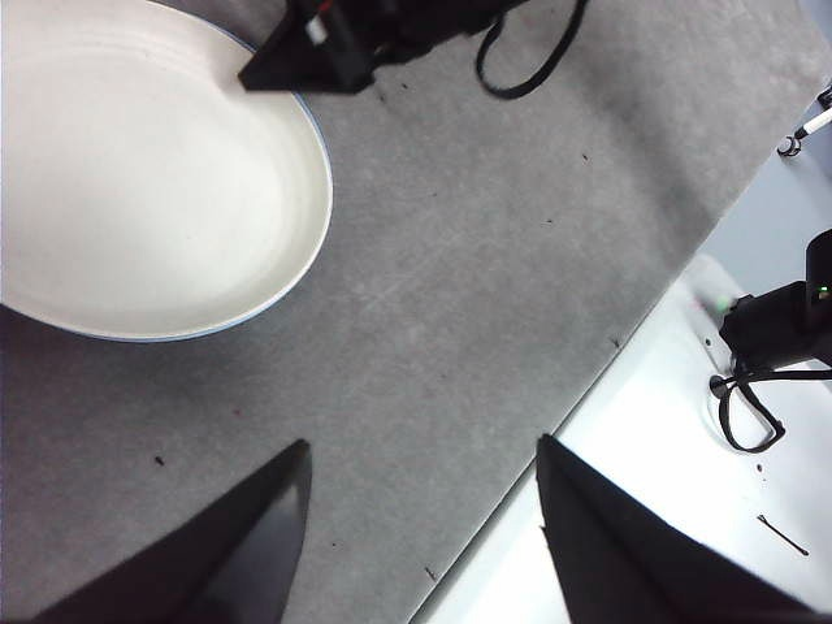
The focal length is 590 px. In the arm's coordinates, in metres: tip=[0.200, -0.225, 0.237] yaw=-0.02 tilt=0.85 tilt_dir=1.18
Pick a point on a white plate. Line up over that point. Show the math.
White plate: pixel (169, 191)
Where the gripper would land: (268, 527)
Gap right in the image ≈ -0.075 m
Gap up in the image ≈ 0.175 m
Image right, in the arm's axes = (cos(yaw), sin(yaw)) = (cos(-0.02), sin(-0.02)) = (1.000, -0.020)
Image up, in the arm's axes = (-sin(yaw), cos(yaw)) = (0.020, 1.000)
Move = gap right × image right + gap up × image up = -0.075 × (1.000, -0.020) + 0.175 × (0.020, 1.000) = (-0.071, 0.176) m
Target = tip + move = (0.200, -0.225) + (-0.071, 0.176) = (0.129, -0.049) m
Length of the move = √((-0.071)² + 0.176²) = 0.190 m
Already lined up (within 0.02 m)? 0.190 ≥ 0.02, so no
